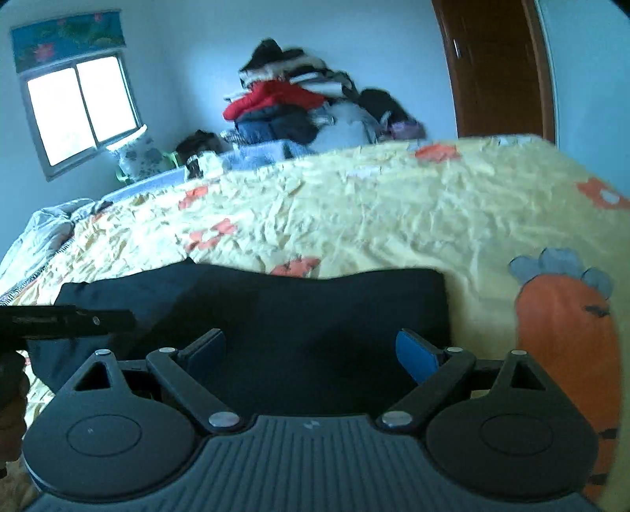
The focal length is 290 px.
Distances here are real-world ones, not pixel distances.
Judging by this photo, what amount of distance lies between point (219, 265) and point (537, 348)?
1.049 ft

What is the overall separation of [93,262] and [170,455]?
68.4cm

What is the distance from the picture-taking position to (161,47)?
222.8 centimetres

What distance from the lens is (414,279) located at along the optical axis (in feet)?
0.699

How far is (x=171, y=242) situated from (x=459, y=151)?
551 mm

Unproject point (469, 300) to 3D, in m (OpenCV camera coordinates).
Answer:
(0.117, 0.026, 0.200)

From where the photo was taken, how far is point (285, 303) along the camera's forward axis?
238mm

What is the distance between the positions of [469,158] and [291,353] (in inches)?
17.34

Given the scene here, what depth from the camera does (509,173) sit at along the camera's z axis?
0.353 meters

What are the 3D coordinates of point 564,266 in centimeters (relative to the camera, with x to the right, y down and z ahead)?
(22.0, 0.0, 19.1)

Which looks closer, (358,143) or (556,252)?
(556,252)

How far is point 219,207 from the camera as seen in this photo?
559mm

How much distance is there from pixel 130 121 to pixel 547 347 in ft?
10.280

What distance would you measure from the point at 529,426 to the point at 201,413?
74mm

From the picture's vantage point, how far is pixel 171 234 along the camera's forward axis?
1.691ft

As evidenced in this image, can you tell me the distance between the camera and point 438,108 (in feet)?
6.471

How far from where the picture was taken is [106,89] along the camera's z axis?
188.1 cm

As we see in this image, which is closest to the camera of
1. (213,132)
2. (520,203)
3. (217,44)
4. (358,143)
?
(520,203)

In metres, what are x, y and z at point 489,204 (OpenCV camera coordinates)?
(0.210, -0.073, 0.303)

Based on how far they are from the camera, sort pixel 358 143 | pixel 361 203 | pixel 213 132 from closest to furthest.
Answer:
pixel 361 203 < pixel 358 143 < pixel 213 132

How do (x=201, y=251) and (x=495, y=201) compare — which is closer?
(x=495, y=201)

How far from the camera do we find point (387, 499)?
35mm

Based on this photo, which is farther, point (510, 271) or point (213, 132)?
point (213, 132)
